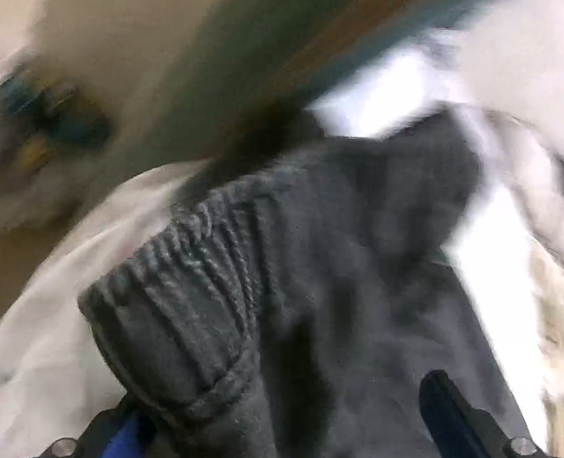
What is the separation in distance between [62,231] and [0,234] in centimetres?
11.2

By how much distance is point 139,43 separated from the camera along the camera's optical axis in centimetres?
40.6

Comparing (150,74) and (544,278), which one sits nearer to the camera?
(150,74)

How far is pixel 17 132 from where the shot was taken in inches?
15.41

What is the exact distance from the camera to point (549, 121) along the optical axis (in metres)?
1.090

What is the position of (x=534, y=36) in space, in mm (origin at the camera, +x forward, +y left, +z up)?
(919, -895, 746)

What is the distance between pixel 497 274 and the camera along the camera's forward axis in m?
0.540

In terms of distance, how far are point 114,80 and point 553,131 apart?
1498mm

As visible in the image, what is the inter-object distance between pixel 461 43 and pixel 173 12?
114.2cm

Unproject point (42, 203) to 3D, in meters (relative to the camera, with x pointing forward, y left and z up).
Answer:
(0.451, 0.360, 0.050)

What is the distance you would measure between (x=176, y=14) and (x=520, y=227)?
1.193 metres

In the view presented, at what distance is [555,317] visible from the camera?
823 mm

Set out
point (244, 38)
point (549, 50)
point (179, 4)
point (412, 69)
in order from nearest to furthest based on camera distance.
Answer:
point (244, 38) → point (179, 4) → point (412, 69) → point (549, 50)

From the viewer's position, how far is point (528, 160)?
3.471 feet

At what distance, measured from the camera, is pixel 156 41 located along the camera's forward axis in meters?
0.398

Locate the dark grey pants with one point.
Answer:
(349, 369)

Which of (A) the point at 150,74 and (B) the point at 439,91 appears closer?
(A) the point at 150,74

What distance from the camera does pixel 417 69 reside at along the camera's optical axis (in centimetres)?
59.3
